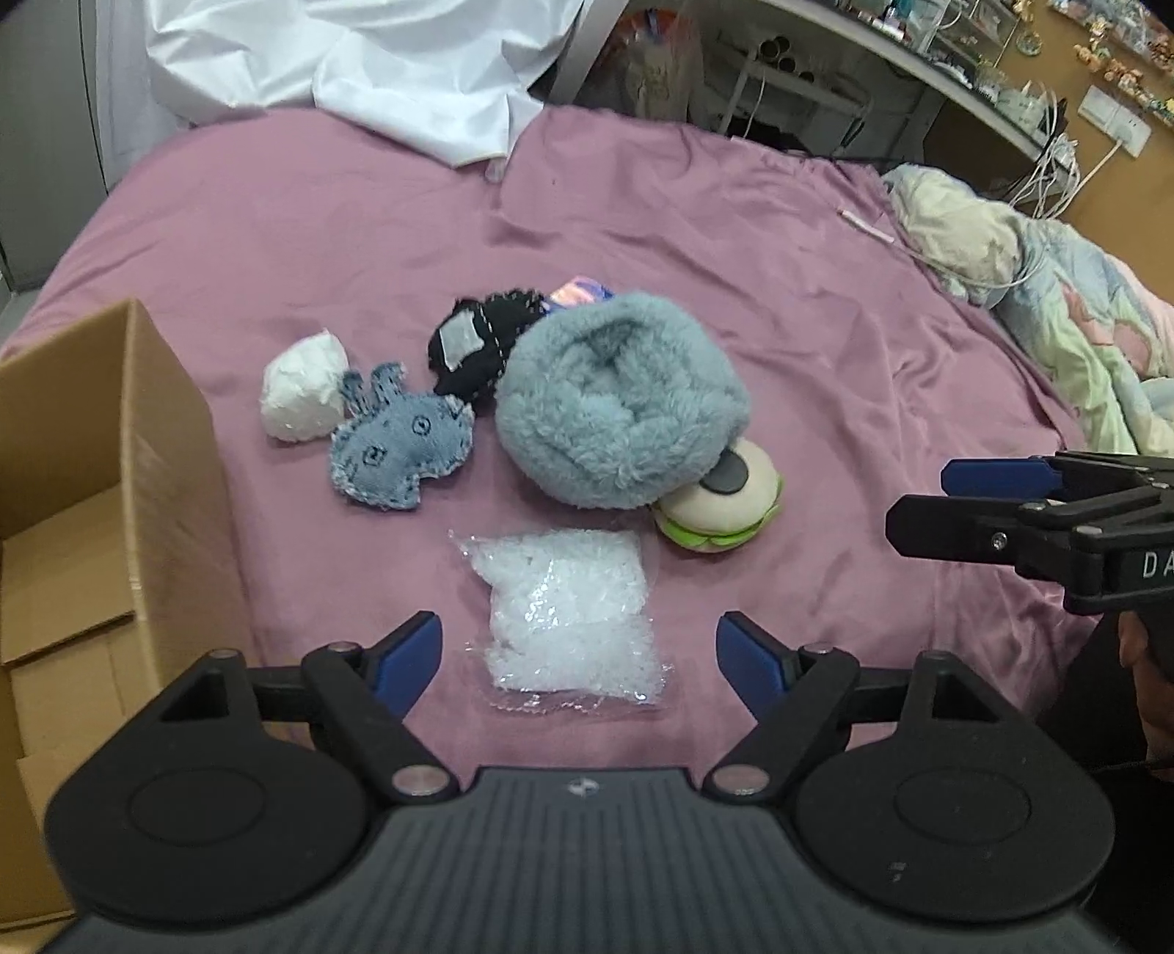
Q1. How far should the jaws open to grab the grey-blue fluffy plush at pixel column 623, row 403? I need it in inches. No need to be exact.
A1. 3

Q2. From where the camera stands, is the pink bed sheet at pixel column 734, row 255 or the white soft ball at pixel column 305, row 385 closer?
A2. white soft ball

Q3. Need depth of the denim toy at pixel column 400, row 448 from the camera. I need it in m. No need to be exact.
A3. 0.22

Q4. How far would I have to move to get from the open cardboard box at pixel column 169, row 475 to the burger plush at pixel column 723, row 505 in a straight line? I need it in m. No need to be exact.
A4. 0.20

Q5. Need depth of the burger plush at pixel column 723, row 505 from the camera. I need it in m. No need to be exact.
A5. 0.22

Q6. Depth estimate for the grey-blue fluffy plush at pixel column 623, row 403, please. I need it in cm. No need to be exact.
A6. 19

